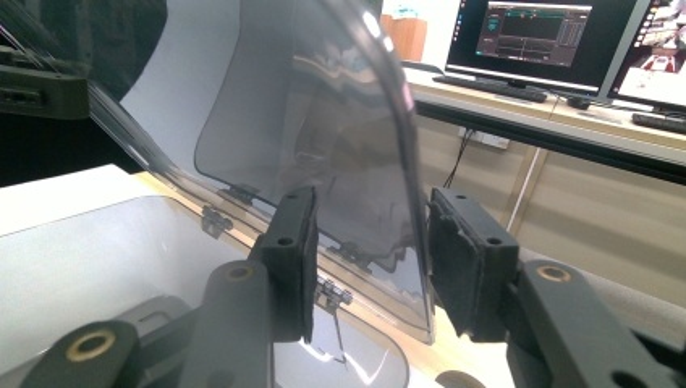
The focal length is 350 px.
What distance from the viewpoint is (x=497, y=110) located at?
3.439 feet

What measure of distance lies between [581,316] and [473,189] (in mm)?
1342

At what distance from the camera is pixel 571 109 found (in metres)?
1.203

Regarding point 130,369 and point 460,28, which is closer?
point 130,369

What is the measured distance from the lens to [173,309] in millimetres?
296

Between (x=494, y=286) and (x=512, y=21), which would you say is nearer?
(x=494, y=286)

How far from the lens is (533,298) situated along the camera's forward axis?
0.062 metres

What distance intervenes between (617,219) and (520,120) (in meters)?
0.529

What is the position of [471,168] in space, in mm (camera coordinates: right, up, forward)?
(478, 93, 1290)

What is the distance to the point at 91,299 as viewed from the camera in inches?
10.34

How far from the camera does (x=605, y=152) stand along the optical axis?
76.7 centimetres

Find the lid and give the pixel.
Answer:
[324,104]

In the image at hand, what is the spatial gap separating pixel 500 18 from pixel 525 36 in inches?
4.87

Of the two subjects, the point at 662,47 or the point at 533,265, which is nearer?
the point at 533,265

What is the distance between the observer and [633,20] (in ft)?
3.843

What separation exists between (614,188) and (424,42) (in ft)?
10.939

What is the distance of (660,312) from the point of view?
4.480 feet

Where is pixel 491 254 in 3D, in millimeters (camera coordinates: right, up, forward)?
(31, -12, 72)
